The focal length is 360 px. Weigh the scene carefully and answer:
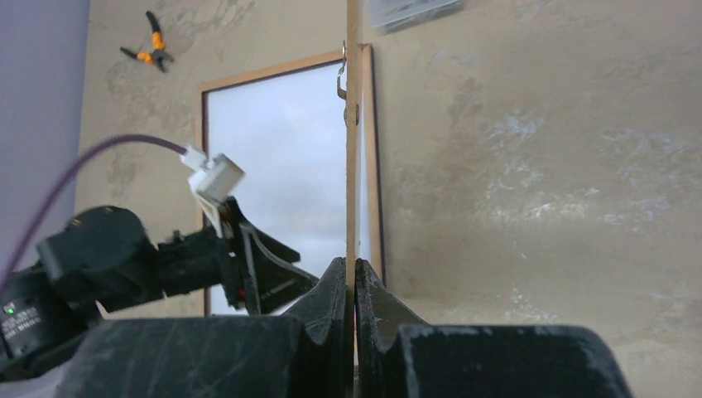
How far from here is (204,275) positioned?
350mm

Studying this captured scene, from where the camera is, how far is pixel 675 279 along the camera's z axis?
406mm

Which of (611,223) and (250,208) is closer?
(611,223)

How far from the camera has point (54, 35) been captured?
751 mm

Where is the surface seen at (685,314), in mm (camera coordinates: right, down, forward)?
(370, 125, 402)

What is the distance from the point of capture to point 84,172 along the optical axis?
77.2 cm

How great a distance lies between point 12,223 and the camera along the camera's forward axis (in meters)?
0.685

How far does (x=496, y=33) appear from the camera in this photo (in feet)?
1.609

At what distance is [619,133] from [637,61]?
0.089 metres

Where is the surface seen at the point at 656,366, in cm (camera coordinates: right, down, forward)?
(34.4, 18.6, 40.8)

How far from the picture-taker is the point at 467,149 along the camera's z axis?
1.624ft

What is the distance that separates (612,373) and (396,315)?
5.7 centimetres

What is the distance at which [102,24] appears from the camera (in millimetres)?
780

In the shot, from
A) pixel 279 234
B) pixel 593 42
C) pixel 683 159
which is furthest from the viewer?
pixel 279 234

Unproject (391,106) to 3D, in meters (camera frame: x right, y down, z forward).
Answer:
(0.051, -0.145, 0.537)

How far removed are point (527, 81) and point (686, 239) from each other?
26.0cm

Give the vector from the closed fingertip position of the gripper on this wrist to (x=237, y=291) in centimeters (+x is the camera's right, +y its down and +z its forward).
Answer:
(-12.0, 6.2, 21.3)

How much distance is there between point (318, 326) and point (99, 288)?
0.292 meters

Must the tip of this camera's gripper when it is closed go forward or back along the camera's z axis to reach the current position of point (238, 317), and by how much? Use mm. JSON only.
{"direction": "back", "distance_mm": 114}

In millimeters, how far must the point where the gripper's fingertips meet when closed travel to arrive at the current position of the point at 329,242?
414

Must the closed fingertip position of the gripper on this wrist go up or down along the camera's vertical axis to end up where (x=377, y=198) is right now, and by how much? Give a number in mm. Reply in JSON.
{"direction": "up", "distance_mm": 34}

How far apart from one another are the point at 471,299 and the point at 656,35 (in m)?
0.393

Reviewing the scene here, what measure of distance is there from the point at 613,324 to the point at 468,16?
442 millimetres

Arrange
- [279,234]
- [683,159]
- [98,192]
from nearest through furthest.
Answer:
1. [683,159]
2. [279,234]
3. [98,192]

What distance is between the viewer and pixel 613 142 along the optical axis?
0.435m

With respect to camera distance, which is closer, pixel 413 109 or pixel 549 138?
pixel 549 138

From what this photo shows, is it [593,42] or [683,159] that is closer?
[683,159]
